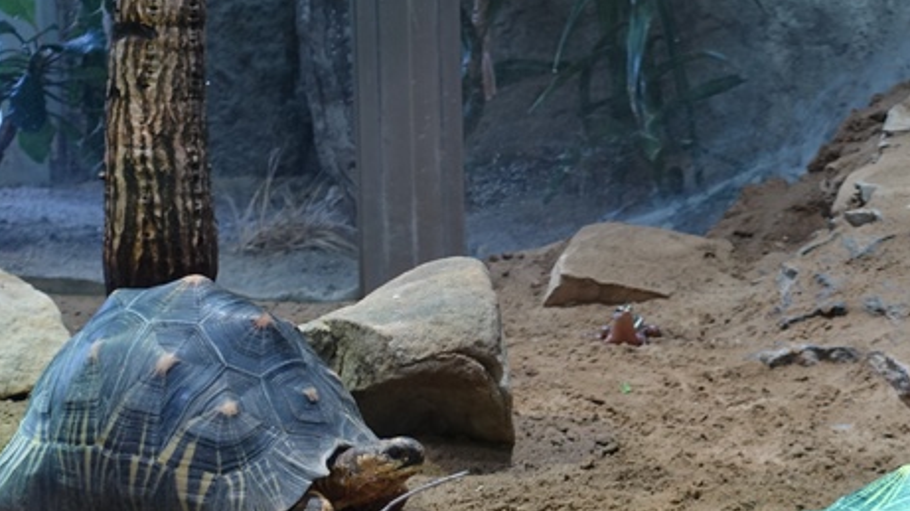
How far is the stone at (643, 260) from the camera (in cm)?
397.0
